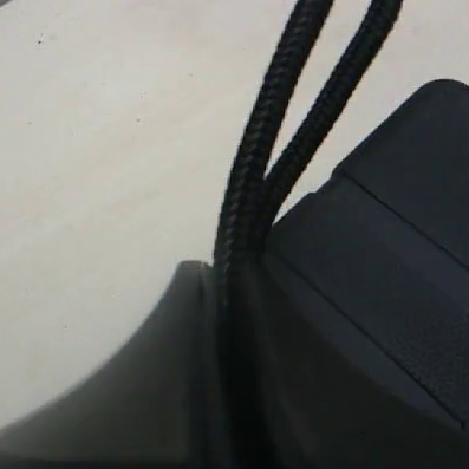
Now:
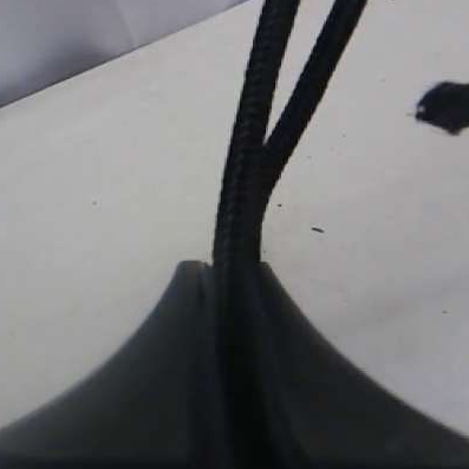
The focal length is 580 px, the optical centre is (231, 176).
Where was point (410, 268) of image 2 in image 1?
[43, 294]
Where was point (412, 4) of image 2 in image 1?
[63, 45]
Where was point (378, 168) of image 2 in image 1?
[23, 206]
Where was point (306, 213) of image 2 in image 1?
out of view
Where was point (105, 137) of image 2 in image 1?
out of view
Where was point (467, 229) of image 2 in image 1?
[91, 249]
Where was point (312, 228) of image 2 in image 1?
out of view
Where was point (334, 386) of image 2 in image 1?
on the gripper
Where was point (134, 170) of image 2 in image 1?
out of view
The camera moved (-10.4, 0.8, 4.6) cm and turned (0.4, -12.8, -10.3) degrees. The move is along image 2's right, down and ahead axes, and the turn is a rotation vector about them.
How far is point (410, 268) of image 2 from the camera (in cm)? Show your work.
Same point in image 1: (43, 294)
Lens distortion: small
Corrected for the turn = (43, 294) rotated by (-0.4, 12.8, 10.3) degrees = (161, 270)
Disparity in x = 161 − 410 = -249 px
Pixels from centre = 161 − 231 = -70 px
Depth = (focal length × move right − pixels from centre × move ahead) / disparity = (580 × (-10.4) − (-70) × 4.6) / (-249) = (-6032 − (-322)) / (-249) = -5710 / (-249) = 22.9 cm
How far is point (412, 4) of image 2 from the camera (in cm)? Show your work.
Same point in image 1: (63, 45)
Lens distortion: small
Corrected for the turn = (63, 45) rotated by (-0.4, 12.8, 10.3) degrees = (221, 38)
Disparity in x = 221 − 412 = -191 px
Pixels from centre = 221 − 231 = -10 px
Depth = (focal length × move right − pixels from centre × move ahead) / disparity = (580 × (-10.4) − (-10) × 4.6) / (-191) = (-6032 − (-46)) / (-191) = -5986 / (-191) = 31.3 cm
